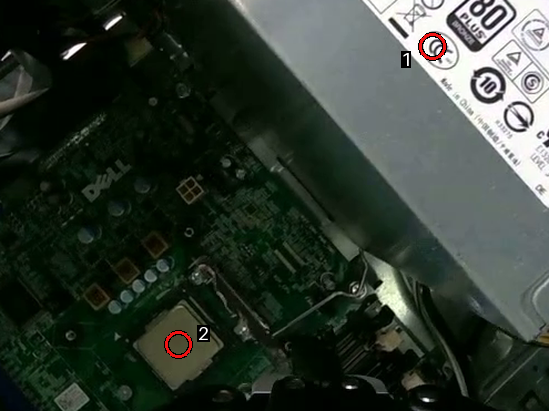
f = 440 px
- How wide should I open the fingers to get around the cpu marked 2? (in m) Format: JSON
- {"estimate_m": 0.03}
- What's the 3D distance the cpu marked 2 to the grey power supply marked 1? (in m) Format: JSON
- {"estimate_m": 0.18}
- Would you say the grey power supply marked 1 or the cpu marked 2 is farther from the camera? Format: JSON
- {"estimate": "cpu"}
